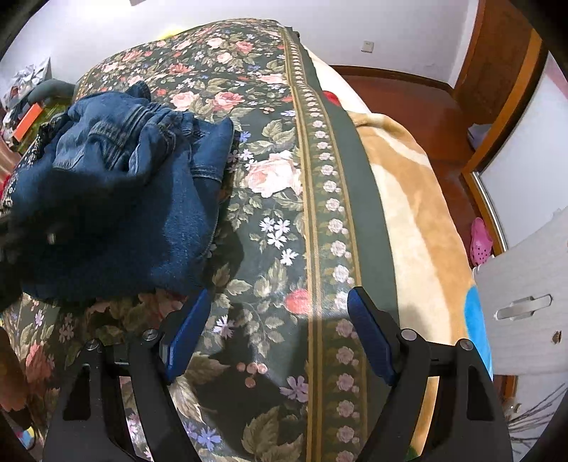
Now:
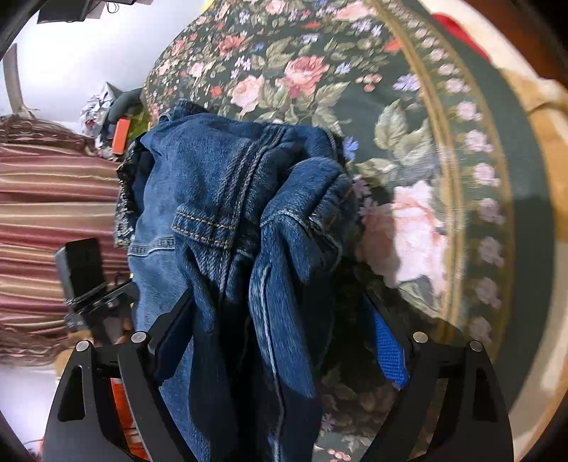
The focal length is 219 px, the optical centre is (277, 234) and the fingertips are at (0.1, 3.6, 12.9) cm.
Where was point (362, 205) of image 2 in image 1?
[247, 162]
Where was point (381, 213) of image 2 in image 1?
[259, 164]
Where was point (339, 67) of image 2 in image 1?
[250, 102]
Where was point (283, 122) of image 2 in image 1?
[203, 121]
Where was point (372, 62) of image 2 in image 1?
[271, 103]
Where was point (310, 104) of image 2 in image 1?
[225, 114]
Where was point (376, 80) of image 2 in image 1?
[271, 110]
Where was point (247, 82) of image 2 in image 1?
[186, 94]
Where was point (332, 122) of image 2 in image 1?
[237, 125]
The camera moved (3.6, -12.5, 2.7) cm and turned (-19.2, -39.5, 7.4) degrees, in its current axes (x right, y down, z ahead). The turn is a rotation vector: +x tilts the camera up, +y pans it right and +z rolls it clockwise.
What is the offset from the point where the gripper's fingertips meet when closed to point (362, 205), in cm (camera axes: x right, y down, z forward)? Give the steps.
In image 1: (247, 162)
Lens distortion: small
With the camera's turn undone = (247, 162) rotated by (19.2, 39.5, -7.4) degrees = (405, 36)
Disparity in y = 36 - 205 = -169 px
Pixels from centre = 36 - 234 = -198 px
Depth = (focal length × move down - pixels from centre × move ahead) / disparity = (219 × (-12.5) - (-198) × 2.7) / (-169) = (-2737.5 - (-534.6)) / (-169) = -2202.9 / (-169) = 13.0 cm
Right of the camera ≈ 5.4 cm
Down from the camera ≈ -1.8 cm
From the fingertips = (right, down, depth) - fingertips = (5.4, -1.8, 13.0) - (0.1, 3.6, 12.9) = (5.3, -5.4, 0.1) cm
Is that point where the fingertips would close? no
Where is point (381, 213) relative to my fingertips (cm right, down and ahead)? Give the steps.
In image 1: (259, 164)
Lens distortion: small
With the camera's turn undone = (259, 164) rotated by (19.2, 39.5, -7.4) degrees = (425, 30)
Disparity in y = 30 - 213 = -183 px
Pixels from centre = 30 - 234 = -204 px
Depth = (focal length × move down - pixels from centre × move ahead) / disparity = (219 × (-12.5) - (-204) × 2.7) / (-183) = (-2737.5 - (-550.8)) / (-183) = -2186.7 / (-183) = 11.9 cm
Right of the camera ≈ 6.1 cm
Down from the camera ≈ -1.3 cm
From the fingertips = (right, down, depth) - fingertips = (6.1, -1.3, 11.9) - (0.1, 3.6, 12.9) = (6.0, -4.9, -1.0) cm
Is that point where the fingertips would close? no
